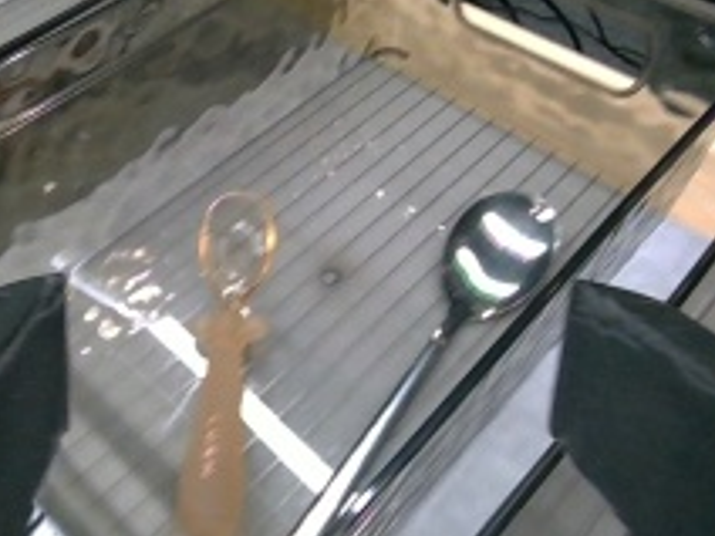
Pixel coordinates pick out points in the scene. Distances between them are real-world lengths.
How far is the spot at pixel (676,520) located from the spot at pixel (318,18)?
0.268 m
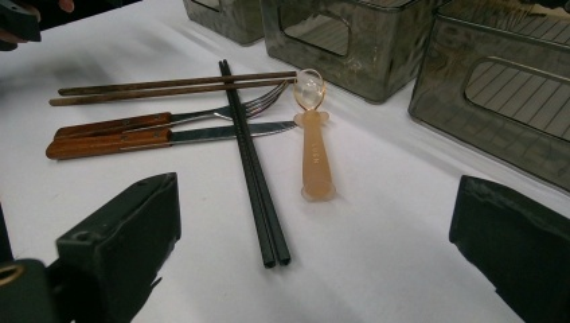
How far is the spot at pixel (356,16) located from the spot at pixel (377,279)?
0.174 m
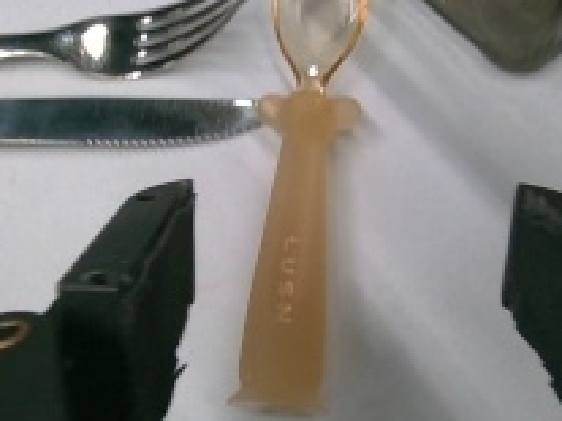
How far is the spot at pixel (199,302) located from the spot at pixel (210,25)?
0.079 m
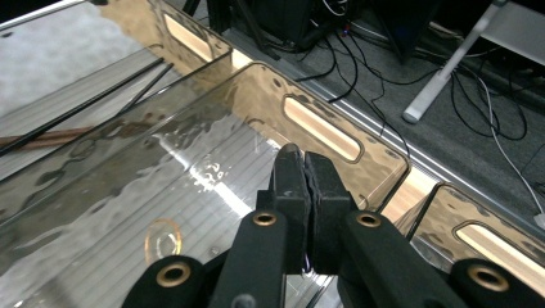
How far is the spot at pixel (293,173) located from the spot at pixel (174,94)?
0.166 m
